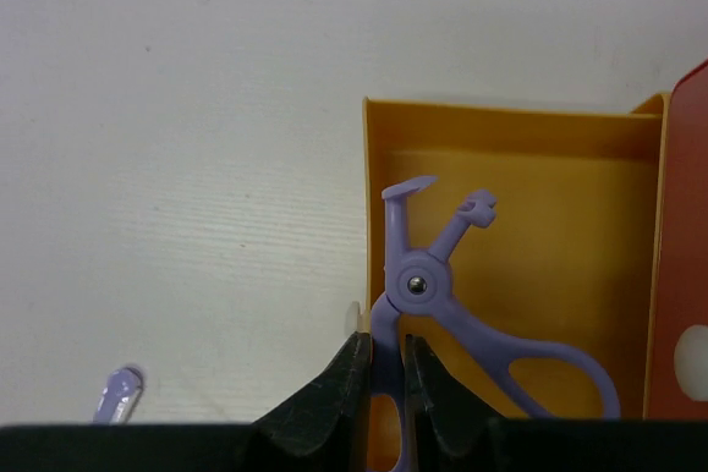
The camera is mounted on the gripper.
I want to add a text label beside the round white knob @ (702, 360) on its side away from the gripper. Should it go to the left or right of the round white knob @ (702, 360)?
Answer:
right
After a horizontal flip (left swapped with right), which half of the image would the round white knob @ (702, 360) be in, left or right?
Answer:
left
